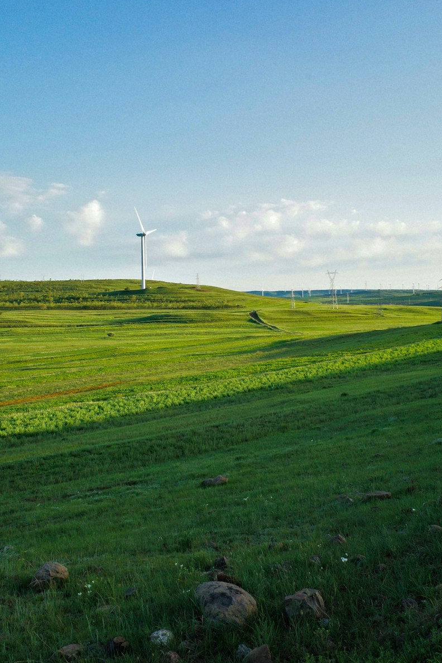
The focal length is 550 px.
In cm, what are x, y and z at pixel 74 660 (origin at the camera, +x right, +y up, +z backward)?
(-177, -396, -678)

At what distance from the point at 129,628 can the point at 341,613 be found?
273 cm

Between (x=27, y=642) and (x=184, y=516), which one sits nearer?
(x=27, y=642)

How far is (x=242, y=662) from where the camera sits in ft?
20.8

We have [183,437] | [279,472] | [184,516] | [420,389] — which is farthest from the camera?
[420,389]

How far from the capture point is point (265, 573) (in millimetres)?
8663

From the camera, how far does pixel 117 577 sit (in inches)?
375

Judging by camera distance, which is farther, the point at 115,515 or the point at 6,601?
the point at 115,515

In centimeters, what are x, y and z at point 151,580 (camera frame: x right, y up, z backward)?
(-113, -401, -903)

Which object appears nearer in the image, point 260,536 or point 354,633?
point 354,633

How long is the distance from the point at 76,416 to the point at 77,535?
22.9 meters

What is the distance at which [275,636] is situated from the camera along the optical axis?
6.80 meters

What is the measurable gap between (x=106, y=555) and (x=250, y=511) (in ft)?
13.0

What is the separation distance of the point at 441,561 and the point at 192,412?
1061 inches

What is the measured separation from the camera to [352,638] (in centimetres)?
665

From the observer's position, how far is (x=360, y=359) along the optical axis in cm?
5248

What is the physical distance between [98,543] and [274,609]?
21.0 feet

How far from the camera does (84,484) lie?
20100 mm

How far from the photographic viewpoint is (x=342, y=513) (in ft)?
39.3

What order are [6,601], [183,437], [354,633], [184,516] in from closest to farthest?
[354,633]
[6,601]
[184,516]
[183,437]

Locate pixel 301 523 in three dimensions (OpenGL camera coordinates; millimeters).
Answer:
(1717, -4135, -12061)

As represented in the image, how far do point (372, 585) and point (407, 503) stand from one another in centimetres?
422

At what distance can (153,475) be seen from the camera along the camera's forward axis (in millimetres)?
20097
